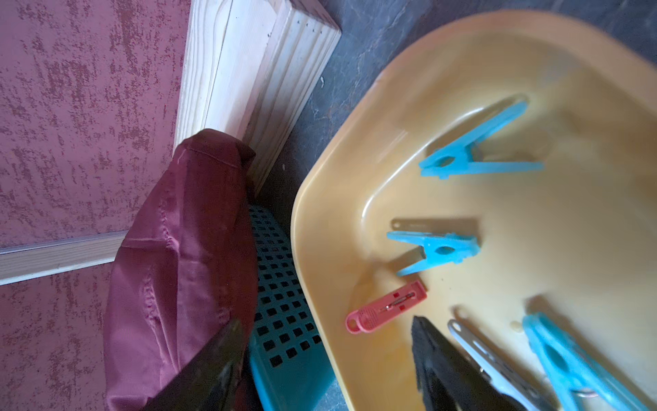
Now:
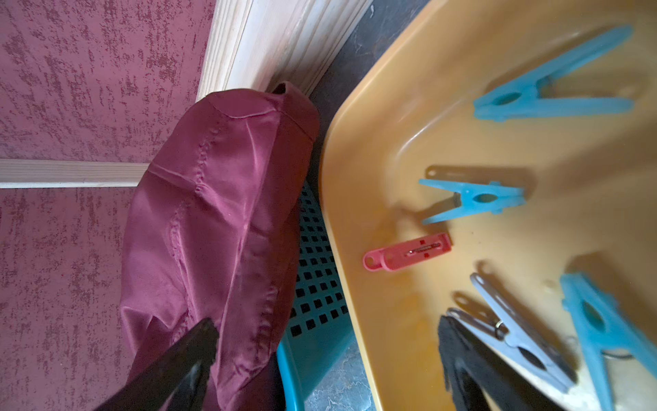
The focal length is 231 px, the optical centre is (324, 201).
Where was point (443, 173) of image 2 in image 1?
[407, 225]
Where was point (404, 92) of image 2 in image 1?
[356, 165]
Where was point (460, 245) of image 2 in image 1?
[434, 290]
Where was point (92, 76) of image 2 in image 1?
[63, 158]
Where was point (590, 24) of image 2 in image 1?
[495, 100]
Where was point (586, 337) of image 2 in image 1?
[555, 377]
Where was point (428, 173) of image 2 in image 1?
[394, 225]
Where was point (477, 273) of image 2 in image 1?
[454, 320]
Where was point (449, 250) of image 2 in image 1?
[424, 297]
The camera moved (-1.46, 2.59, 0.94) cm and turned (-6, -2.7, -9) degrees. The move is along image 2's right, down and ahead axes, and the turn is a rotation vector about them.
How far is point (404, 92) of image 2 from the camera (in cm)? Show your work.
Same point in image 1: (356, 165)
Lens distortion: small, but non-square pixels can throw off triangulation
Depth ≈ 13.3 cm
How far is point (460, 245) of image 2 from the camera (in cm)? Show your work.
Same point in image 1: (434, 290)
Lens distortion: small
With the camera's turn undone = (434, 290) rotated by (6, 2.7, 9) degrees = (430, 281)
Shift in y = 281 - 245 = 36 px
Pixels from centre = 281 - 201 = 80 px
Depth = (focal length * move down - pixels from centre * move ahead) / shift = (231 * 2.59 - 80 * 0.94) / 36 = (598.29 - 75.2) / 36 = 523.09 / 36 = 14.5 cm
